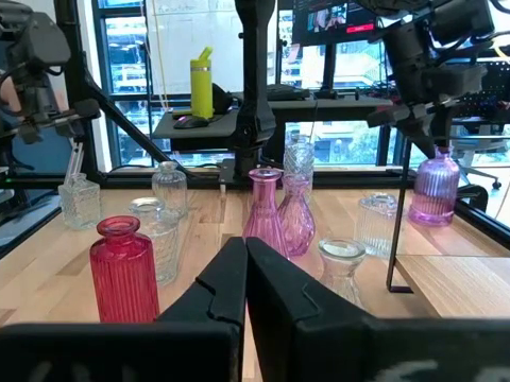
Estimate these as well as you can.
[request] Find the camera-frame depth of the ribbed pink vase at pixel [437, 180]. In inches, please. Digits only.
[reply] 21
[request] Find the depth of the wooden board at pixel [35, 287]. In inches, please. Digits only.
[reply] 17
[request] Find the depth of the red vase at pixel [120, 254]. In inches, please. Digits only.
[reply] 11
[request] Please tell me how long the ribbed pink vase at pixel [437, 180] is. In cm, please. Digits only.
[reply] 13
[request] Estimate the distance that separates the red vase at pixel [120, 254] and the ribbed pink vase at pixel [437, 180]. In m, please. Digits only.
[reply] 0.51
